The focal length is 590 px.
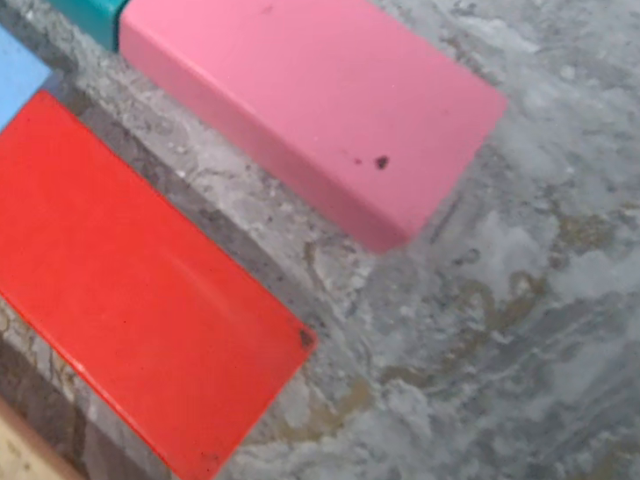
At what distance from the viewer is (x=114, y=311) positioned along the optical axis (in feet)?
0.290

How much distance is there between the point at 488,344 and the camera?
0.122 m

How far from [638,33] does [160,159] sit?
95mm

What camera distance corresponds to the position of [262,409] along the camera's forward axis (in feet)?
0.303

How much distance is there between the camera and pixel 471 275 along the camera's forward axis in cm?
12.4

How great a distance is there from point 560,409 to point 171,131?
8.1 centimetres

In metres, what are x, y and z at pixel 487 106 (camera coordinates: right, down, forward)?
(0.025, -0.020, 0.113)

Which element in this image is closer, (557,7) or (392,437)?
(392,437)

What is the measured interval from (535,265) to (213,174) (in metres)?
0.059

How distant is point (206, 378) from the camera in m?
0.090

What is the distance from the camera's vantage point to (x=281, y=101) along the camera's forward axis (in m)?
0.104

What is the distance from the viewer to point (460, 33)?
13.3cm

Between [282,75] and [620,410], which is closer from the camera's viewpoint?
[282,75]

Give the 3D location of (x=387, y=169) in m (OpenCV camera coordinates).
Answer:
(0.009, -0.011, 0.106)

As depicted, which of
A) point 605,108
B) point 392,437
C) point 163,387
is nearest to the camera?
point 163,387

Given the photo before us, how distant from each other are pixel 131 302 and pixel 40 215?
2.0cm

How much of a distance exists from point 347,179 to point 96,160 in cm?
4.1

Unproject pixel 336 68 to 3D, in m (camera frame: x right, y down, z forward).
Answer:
(0.002, -0.027, 0.107)

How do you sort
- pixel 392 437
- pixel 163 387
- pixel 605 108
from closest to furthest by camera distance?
pixel 163 387 < pixel 392 437 < pixel 605 108

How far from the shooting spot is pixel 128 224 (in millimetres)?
92

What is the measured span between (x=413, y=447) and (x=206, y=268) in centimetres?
4.7

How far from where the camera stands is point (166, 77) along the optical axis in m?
0.107
